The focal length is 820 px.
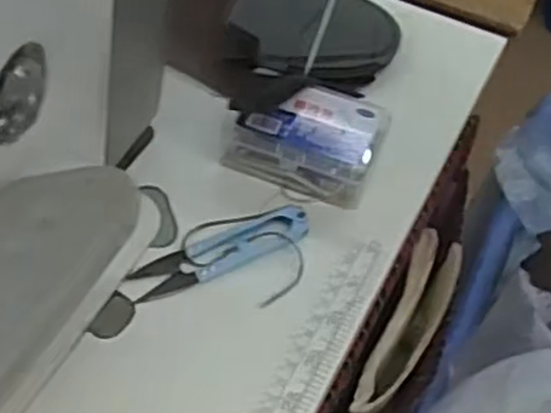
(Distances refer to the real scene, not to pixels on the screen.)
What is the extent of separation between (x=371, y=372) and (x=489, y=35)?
24.4 centimetres

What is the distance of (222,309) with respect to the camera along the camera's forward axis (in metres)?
0.414

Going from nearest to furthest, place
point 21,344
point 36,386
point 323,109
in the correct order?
point 21,344
point 36,386
point 323,109

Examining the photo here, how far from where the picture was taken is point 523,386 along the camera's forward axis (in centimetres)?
50.5

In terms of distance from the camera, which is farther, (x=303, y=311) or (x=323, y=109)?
(x=323, y=109)

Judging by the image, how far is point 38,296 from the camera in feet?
0.972

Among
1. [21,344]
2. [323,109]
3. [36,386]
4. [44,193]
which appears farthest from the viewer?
[323,109]

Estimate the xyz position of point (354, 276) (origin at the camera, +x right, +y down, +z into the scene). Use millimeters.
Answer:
(41, 37, 432)

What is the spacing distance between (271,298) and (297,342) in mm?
26

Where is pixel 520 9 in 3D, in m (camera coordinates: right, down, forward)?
(0.170, -0.137, 0.577)

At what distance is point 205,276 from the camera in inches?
16.54

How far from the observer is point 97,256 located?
1.033 feet

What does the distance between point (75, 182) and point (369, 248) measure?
179 mm

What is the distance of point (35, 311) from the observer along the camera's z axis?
29.5cm

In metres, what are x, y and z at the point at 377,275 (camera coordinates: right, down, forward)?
(0.054, 0.036, 0.434)

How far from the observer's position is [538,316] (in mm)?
555

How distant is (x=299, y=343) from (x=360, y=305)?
3.9 cm

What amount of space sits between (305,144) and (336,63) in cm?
8.5

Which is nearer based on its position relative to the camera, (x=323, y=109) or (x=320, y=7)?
(x=323, y=109)

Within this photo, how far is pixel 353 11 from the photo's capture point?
538 millimetres

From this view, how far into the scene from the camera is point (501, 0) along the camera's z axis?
57.8cm

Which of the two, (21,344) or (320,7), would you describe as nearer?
(21,344)
